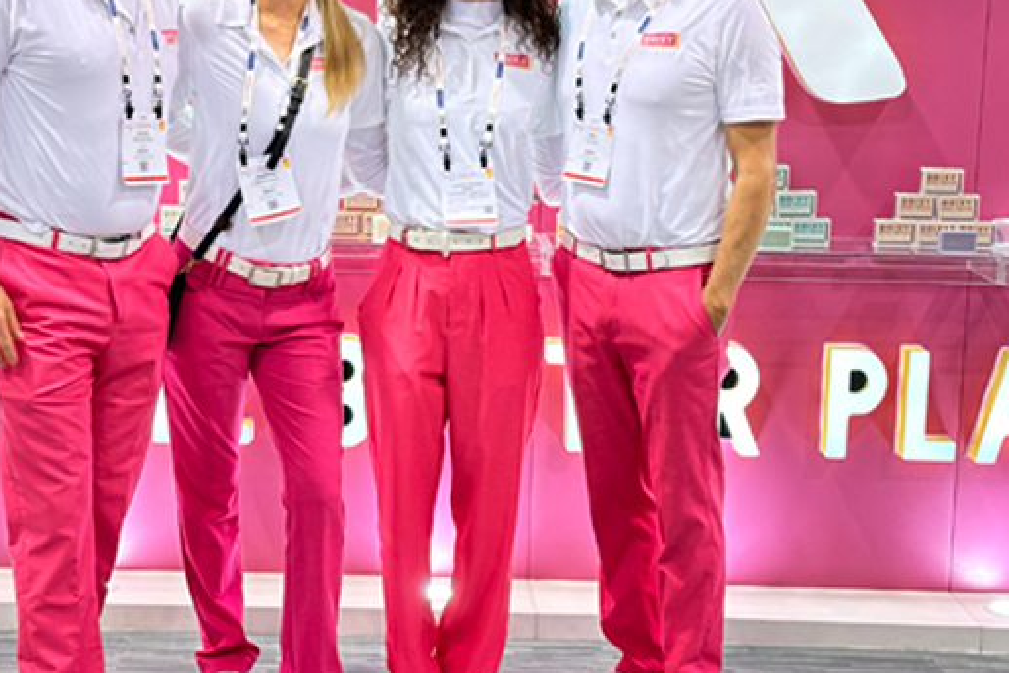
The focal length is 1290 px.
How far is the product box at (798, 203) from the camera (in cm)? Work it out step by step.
Opposite edges: (774, 203), (816, 203)
Real size: about 11.5 cm
Apparent size = 816 - 774 = 42 px
Distance from the camera = focal length * real size / apparent size = 1290 * 11.5 / 42 = 353.2 cm
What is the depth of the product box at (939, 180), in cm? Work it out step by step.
Opposite edges: (919, 180), (964, 181)
Real size: about 12.3 cm
Apparent size = sqrt((964 - 919)^2 + (181 - 180)^2) = 45 px
Distance from the camera = focal length * real size / apparent size = 1290 * 12.3 / 45 = 352.6 cm
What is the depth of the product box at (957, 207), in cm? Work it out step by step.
Opposite edges: (935, 207), (979, 207)
Real size: about 11.9 cm
Apparent size = 979 - 935 = 44 px
Distance from the camera = focal length * real size / apparent size = 1290 * 11.9 / 44 = 348.9 cm
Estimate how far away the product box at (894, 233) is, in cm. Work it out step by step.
Opposite edges: (872, 233), (915, 233)
Real size: about 11.9 cm
Apparent size = 915 - 872 = 43 px
Distance from the camera = focal length * real size / apparent size = 1290 * 11.9 / 43 = 357.0 cm
